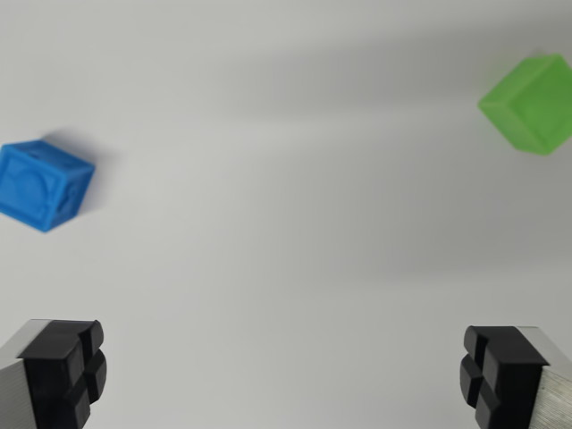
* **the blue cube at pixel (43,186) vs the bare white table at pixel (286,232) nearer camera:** blue cube
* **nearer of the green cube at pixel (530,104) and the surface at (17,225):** green cube at pixel (530,104)
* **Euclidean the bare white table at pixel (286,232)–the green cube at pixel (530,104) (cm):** 22.2
